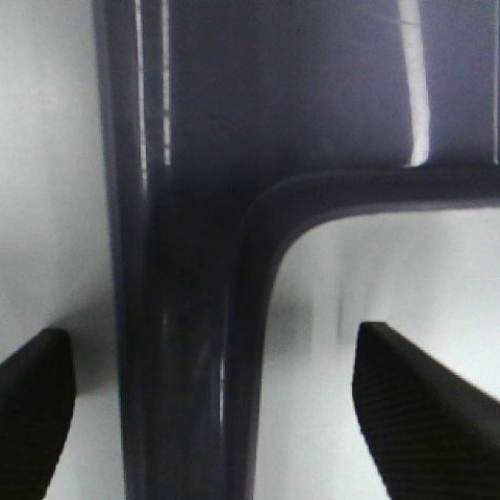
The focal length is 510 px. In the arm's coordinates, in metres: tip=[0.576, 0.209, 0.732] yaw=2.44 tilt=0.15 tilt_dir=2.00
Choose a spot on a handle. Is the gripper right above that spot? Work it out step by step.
Handle: pixel (179, 353)
Spot straight below the gripper: (206, 349)
Offset right in the picture: about -0.006 m
Offset up in the picture: about 0.000 m
Picture right, in the arm's axes = (cos(yaw), sin(yaw)) = (cos(2.44), sin(2.44)) = (-0.764, 0.645)
Picture up, in the arm's axes = (-sin(yaw), cos(yaw)) = (-0.645, -0.764)
Move = offset right * picture right + offset up * picture up = -0.006 * (-0.764, 0.645) + 0.000 * (-0.645, -0.764) = (0.005, -0.004) m
Goal = tip + move = (0.576, 0.209) + (0.005, -0.004) = (0.581, 0.205) m
Distance to move = sqrt(0.005^2 + (-0.004)^2) = 0.006 m
Lined up (within 0.02 m)? 0.006 < 0.02, so yes
